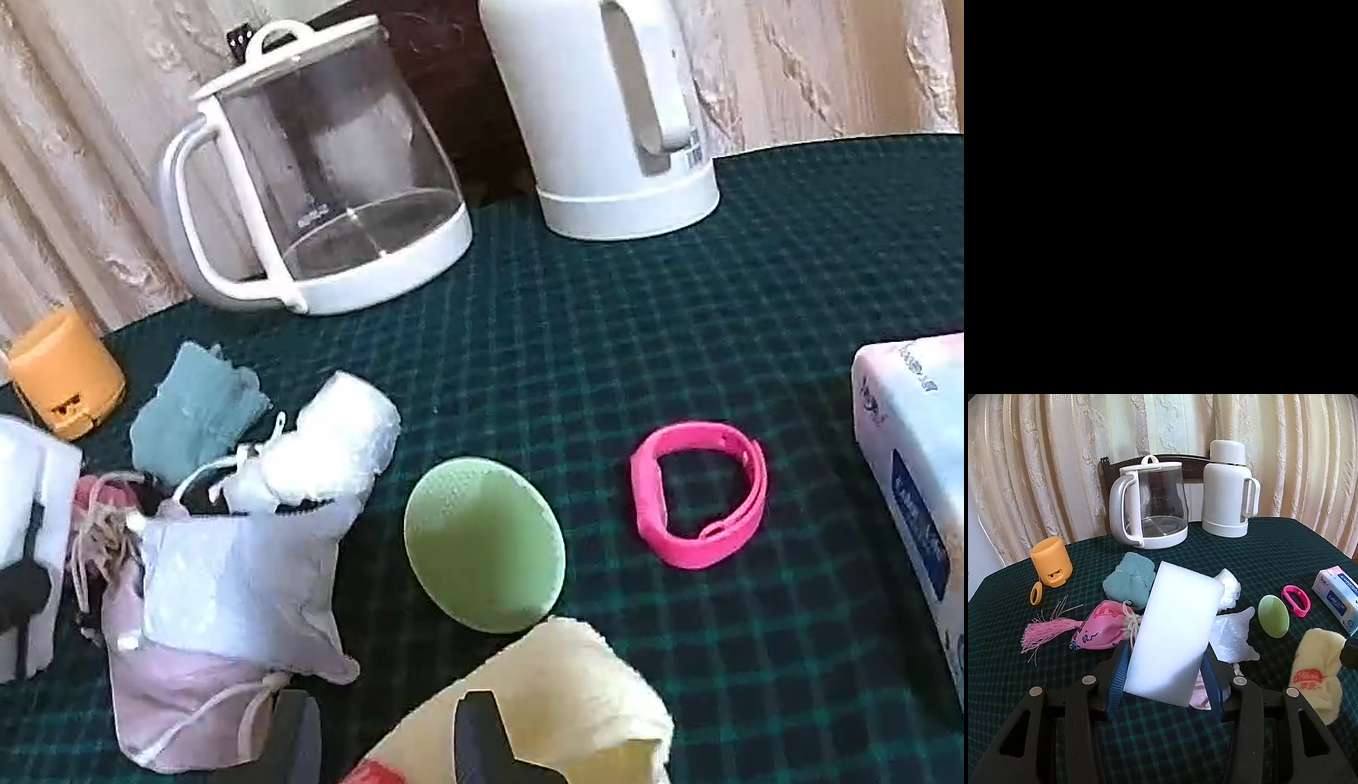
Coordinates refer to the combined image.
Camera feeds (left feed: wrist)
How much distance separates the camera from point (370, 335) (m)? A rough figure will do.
Approximately 0.42m.
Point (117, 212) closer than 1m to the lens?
Yes.
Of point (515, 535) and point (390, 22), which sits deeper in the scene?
Point (390, 22).
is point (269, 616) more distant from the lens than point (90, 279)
No.
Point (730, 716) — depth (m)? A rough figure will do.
Approximately 0.17m.
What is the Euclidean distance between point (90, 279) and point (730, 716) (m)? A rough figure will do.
Approximately 0.78m.
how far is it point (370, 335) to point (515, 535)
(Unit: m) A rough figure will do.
Approximately 0.23m.
